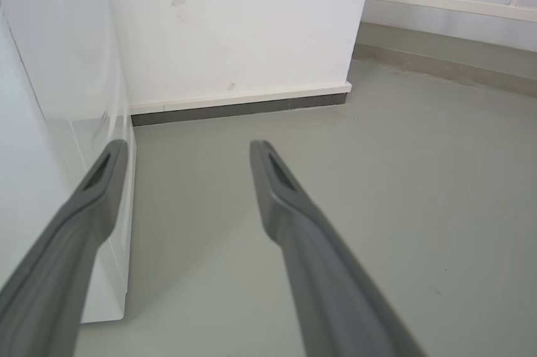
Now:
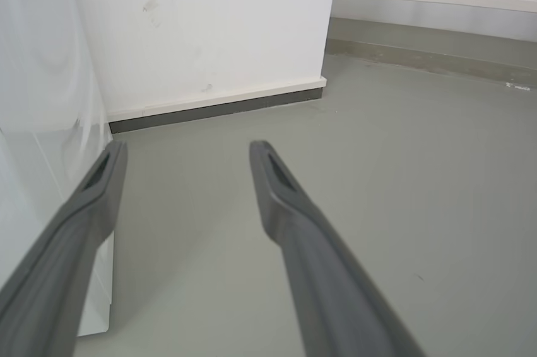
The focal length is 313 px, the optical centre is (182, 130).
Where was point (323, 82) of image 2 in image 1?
[348, 87]
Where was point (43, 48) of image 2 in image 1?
[79, 38]
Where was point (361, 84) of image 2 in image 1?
[387, 91]
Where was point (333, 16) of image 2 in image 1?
[363, 21]
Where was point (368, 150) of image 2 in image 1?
[391, 159]
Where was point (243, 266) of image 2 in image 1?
[258, 266]
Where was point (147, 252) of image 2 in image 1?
[163, 245]
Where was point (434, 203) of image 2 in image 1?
[457, 217]
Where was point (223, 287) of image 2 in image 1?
[236, 285]
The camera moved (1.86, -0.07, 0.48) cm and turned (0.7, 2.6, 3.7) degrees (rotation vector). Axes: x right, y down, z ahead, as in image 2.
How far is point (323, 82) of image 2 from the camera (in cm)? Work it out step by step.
Match in image 1: (348, 87)
Lens distortion: small
Without the rotation = (348, 87) rotated by (-0.7, -2.6, -3.7) degrees = (327, 82)
Shift in x = 327 − 323 = 4 px, too small to triangulate
Depth by eye ≈ 97.4 cm
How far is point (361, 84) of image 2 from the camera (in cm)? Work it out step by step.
Match in image 1: (387, 91)
Lens distortion: small
Without the rotation = (387, 91) rotated by (-0.7, -2.6, -3.7) degrees = (364, 84)
Shift in x = 364 − 361 = 3 px, too small to triangulate
Depth by eye ≈ 107.8 cm
